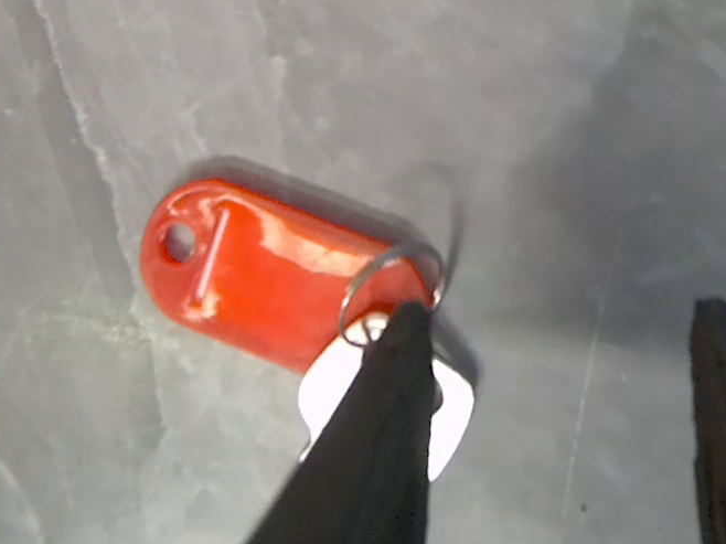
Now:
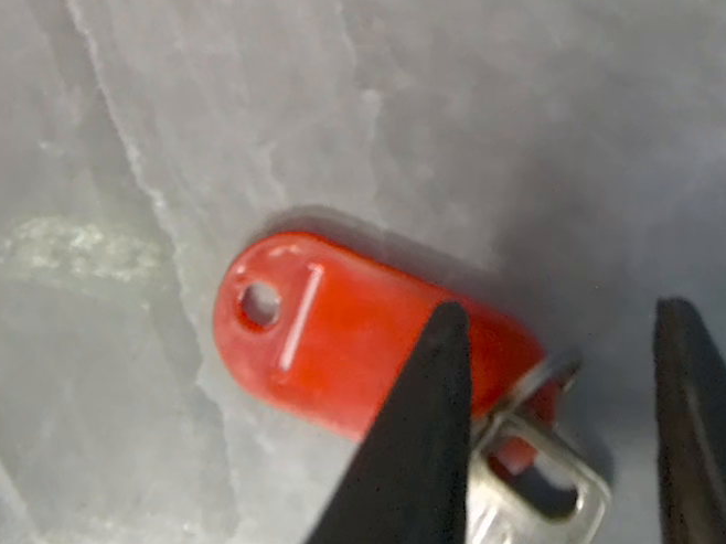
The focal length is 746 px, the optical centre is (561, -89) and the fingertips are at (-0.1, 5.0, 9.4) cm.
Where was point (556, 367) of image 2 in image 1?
[430, 290]
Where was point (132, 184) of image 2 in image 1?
[80, 142]
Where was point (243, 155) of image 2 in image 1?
[171, 114]
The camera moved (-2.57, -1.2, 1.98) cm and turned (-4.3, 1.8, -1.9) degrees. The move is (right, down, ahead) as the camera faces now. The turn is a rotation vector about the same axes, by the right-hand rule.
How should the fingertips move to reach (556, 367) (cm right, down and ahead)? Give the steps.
Same point in image 1: (430, 290)
Lens distortion: small
Without the rotation = (430, 290) rotated by (4.3, -1.8, 1.9) degrees = (399, 219)
Shift in x = 399 - 556 = -157 px
Pixels from centre = 399 - 561 = -162 px
Depth = (focal length · move right - pixels from centre · move ahead) / shift = (746 · (-2.57) - (-162) · 1.98) / (-157) = (-1917.22 - (-320.76)) / (-157) = -1596.46 / (-157) = 10.2 cm
Right of the camera ≈ -0.1 cm
Down from the camera ≈ 5.9 cm
From the fingertips = (right, down, depth) - fingertips = (-0.1, 5.9, 10.2) - (-0.1, 5.0, 9.4) = (0.0, 0.9, 0.8) cm
Would closing now pinch that exact spot? maybe
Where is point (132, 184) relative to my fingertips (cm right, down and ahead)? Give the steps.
Same point in image 1: (80, 142)
Lens distortion: small
Without the rotation = (80, 142) rotated by (4.3, -1.8, 1.9) degrees = (49, 70)
Shift in y = 70 - 184 = -114 px
Pixels from centre = 70 - (-89) = 159 px
Depth = (focal length · move down - pixels from centre · move ahead) / shift = (746 · (-1.2) - 159 · 1.98) / (-114) = (-895.2 - 314.82) / (-114) = -1210.02 / (-114) = 10.6 cm
Right of the camera ≈ -6.1 cm
Down from the camera ≈ 3.7 cm
From the fingertips = (right, down, depth) - fingertips = (-6.1, 3.7, 10.6) - (-0.1, 5.0, 9.4) = (-6.0, -1.3, 1.2) cm
Would closing now pinch that exact spot? no
